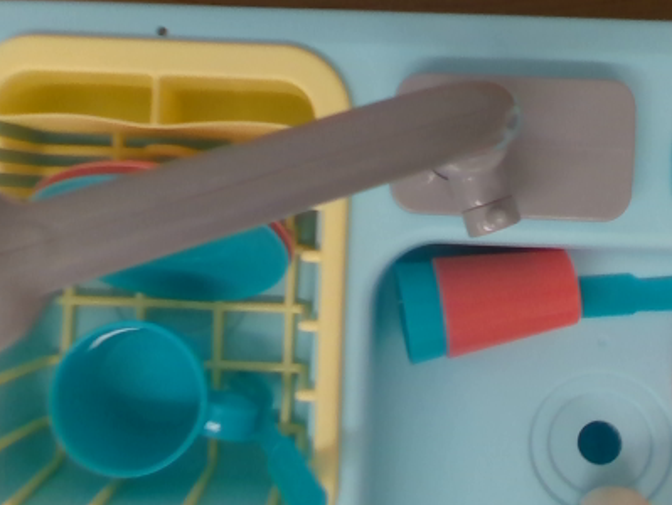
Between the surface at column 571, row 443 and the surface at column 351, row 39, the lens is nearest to the surface at column 351, row 39.
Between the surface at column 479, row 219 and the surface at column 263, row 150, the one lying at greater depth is the surface at column 479, row 219.
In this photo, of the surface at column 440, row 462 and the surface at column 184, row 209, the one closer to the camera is the surface at column 184, row 209.
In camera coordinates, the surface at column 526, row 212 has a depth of 35.3 cm.
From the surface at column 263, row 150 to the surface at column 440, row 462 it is 26.0 cm.
